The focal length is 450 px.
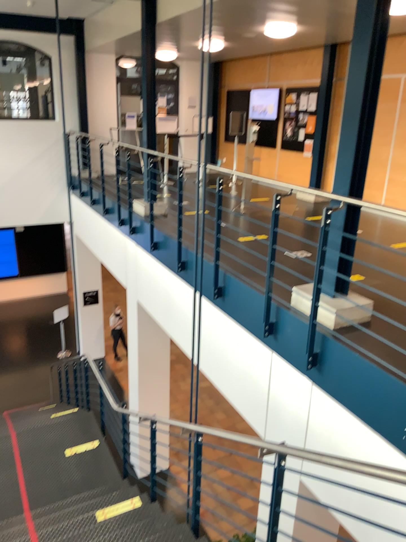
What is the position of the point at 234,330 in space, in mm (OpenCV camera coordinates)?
(321, 643, 4426)

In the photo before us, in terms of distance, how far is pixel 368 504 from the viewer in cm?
297

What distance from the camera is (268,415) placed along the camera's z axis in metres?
4.00

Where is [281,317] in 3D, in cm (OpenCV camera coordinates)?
(65, 43, 368)

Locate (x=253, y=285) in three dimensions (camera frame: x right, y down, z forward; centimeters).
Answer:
(49, 20, 430)

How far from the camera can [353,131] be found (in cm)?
312

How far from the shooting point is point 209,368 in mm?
4945

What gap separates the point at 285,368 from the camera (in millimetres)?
3713

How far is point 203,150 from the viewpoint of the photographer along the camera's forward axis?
8.54ft

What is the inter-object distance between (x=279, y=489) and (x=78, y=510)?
8.50 feet

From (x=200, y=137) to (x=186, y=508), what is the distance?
8.63 ft

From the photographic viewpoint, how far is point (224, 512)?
9.91 feet

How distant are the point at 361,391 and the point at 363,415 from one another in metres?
0.16

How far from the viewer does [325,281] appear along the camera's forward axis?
10.7ft

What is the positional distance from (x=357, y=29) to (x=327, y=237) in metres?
1.38

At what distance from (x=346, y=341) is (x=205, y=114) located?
179 centimetres

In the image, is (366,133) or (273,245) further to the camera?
(273,245)

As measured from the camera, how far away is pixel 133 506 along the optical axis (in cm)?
388

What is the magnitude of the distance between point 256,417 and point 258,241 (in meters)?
1.81
